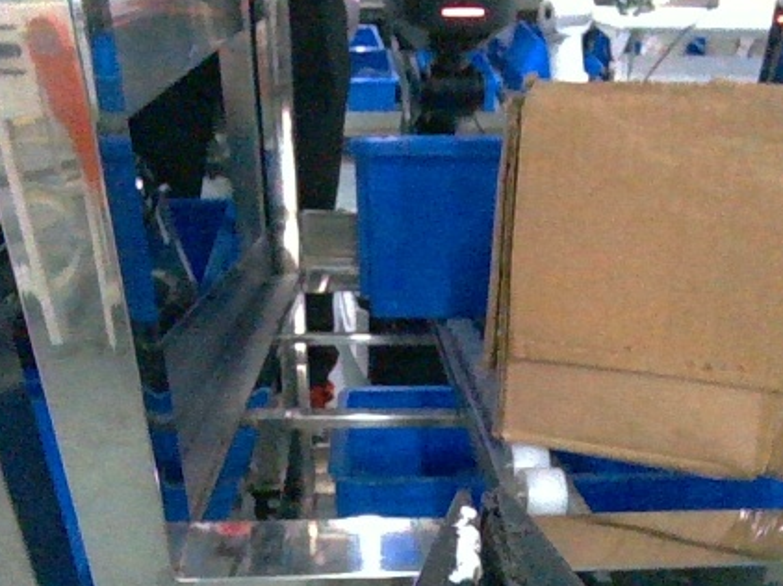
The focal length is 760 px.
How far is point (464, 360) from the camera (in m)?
0.645
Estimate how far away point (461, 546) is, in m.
0.084
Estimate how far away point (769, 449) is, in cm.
39.5
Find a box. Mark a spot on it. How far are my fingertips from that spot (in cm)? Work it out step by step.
Where the fingertips would meet: pixel (478, 520), depth ≈ 10.0 cm
Box: pixel (739, 282), depth ≈ 37.3 cm
Ahead = object depth − fingertip depth = 37.3 − 10.0 = 27.3 cm
Right of the fingertips ≈ 15.3 cm
Down from the fingertips ≈ -5.6 cm
Distance = √(ahead² + right² + down²) = √(27.3² + 15.3² + (-5.6)²) = 31.8 cm
